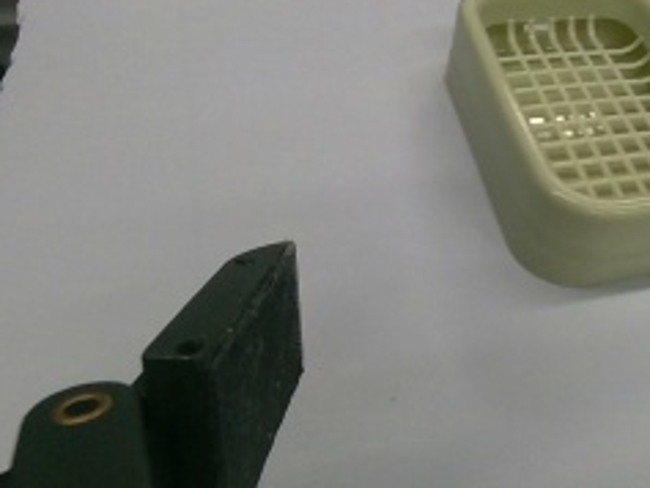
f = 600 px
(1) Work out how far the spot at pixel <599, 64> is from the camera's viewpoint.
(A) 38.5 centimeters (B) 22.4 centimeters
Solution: B
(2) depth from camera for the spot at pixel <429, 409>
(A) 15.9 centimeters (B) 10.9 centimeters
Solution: A
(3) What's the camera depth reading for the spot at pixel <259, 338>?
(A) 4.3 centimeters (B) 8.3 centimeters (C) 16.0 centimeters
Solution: B
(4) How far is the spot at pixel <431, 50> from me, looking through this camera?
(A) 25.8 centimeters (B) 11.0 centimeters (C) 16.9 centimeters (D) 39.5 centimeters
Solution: A
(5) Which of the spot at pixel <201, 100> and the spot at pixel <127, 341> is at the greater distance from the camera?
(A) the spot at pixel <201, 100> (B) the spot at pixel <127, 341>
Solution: A
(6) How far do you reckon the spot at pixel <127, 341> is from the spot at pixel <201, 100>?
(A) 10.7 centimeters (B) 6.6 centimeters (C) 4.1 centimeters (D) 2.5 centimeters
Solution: A
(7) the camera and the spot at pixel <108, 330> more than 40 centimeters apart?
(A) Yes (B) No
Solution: B
